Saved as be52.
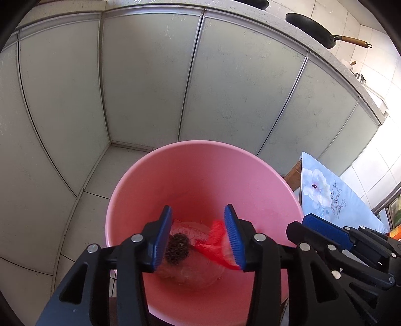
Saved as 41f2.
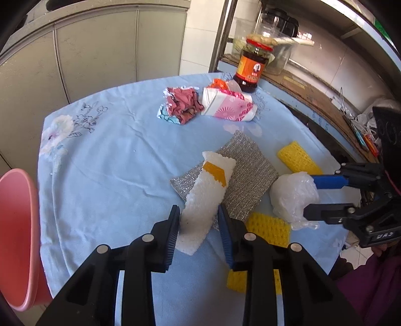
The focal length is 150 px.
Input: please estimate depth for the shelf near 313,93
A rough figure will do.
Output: 409 mm.
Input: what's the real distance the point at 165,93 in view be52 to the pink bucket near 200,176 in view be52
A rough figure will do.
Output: 442 mm.
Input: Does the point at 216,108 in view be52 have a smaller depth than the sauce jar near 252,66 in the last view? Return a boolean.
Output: False
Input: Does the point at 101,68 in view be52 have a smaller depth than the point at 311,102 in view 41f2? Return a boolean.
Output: False
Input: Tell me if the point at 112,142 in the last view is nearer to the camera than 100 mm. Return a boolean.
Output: False
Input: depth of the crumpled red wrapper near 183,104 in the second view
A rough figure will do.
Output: 189 mm.
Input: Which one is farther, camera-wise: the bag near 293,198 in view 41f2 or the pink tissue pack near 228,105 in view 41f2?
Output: The pink tissue pack.
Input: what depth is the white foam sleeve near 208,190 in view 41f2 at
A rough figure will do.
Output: 127 mm.
